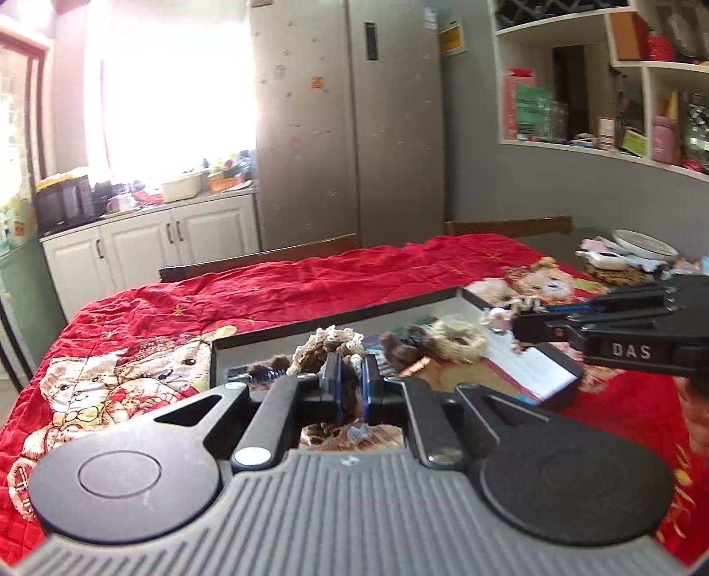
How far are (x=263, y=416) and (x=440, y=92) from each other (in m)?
1.71

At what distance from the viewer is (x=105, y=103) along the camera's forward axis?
1.50 m

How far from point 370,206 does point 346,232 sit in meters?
0.16

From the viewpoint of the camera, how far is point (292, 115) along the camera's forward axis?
123.8 centimetres

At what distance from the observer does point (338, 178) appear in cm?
140.2

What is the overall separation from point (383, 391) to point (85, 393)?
1.284 ft

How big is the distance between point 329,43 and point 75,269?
1.79m

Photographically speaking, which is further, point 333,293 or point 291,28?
point 291,28

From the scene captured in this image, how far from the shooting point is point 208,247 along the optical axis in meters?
1.65

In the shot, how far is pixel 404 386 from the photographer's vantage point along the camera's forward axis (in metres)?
0.10

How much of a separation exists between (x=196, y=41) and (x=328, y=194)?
1487 millimetres

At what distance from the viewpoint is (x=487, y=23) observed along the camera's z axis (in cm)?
105.2

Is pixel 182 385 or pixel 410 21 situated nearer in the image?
pixel 182 385

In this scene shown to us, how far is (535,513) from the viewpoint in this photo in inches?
1.52

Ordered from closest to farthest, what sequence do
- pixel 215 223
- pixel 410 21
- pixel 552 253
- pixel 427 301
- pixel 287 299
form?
pixel 427 301, pixel 287 299, pixel 552 253, pixel 410 21, pixel 215 223

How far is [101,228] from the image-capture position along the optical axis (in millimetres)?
1398

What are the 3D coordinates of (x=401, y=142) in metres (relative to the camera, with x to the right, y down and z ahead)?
(0.236, -0.653, 1.435)

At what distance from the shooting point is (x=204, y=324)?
17.22 inches

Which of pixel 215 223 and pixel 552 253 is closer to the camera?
pixel 552 253

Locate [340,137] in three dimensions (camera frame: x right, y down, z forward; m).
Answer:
(-0.048, -0.628, 1.338)

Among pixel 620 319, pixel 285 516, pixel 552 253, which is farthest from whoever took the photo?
pixel 552 253

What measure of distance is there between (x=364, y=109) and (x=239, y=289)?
1.14 meters

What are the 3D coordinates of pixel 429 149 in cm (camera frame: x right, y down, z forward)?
(38.4, -64.5, 149.4)
